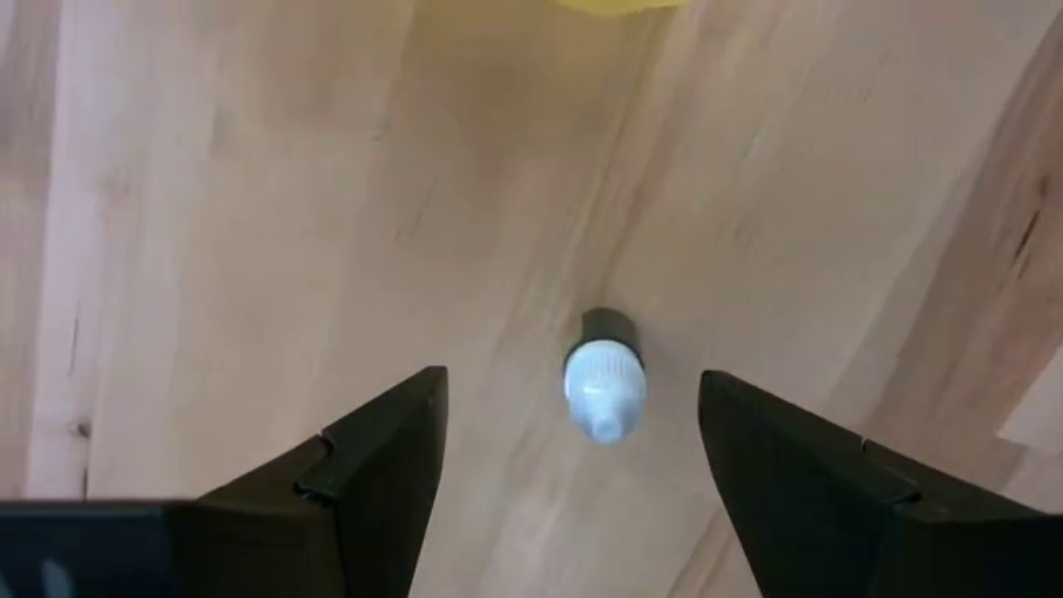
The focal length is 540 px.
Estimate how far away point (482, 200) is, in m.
0.136
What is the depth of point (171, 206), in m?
0.145
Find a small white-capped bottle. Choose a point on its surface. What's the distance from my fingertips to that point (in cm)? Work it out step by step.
Where the fingertips would meet: at (585, 397), depth ≈ 11.0 cm
Small white-capped bottle: at (603, 364), depth ≈ 11.3 cm
Ahead = object depth - fingertip depth = 11.3 - 11.0 = 0.3 cm
Right of the fingertips ≈ 0.4 cm
Down from the fingertips ≈ -0.6 cm
Straight-line distance = √(ahead² + right² + down²) = √(0.3² + 0.4² + (-0.6)²) = 0.8 cm
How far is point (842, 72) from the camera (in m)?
0.119
